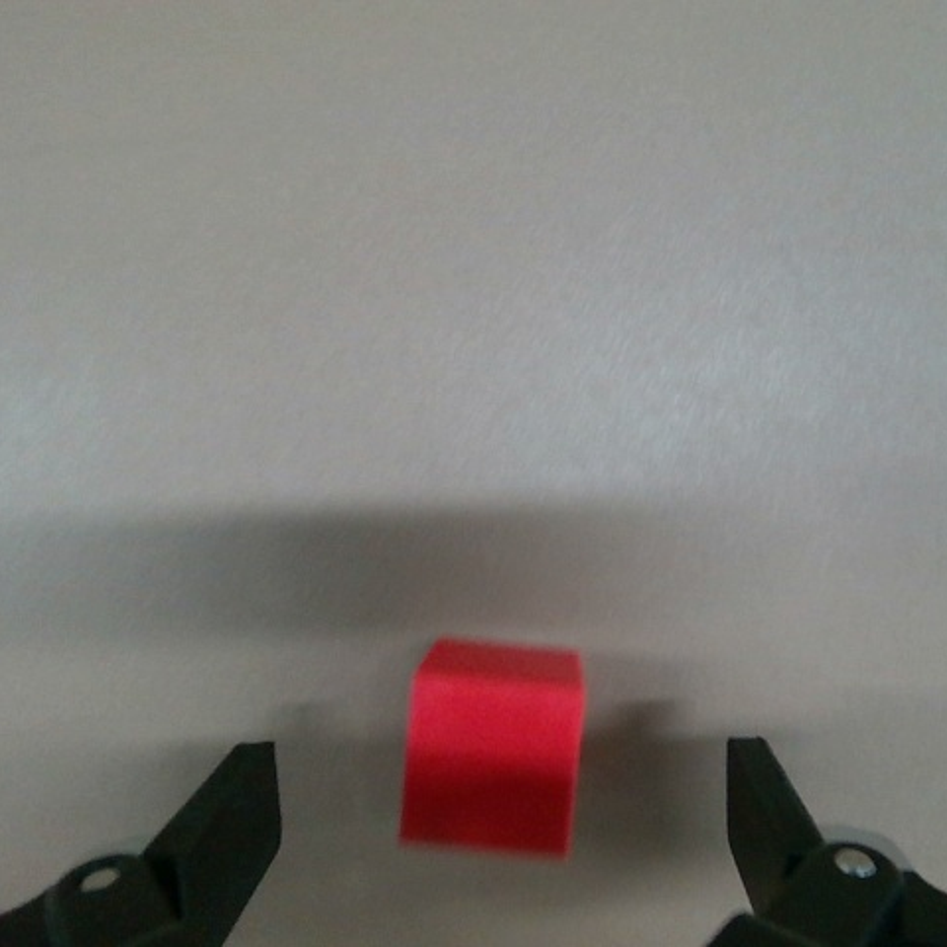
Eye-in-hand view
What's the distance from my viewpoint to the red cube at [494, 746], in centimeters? The range from the camera to the red cube at [494, 746] is 15.2 cm.
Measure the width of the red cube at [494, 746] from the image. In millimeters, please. The width of the red cube at [494, 746] is 35 mm.
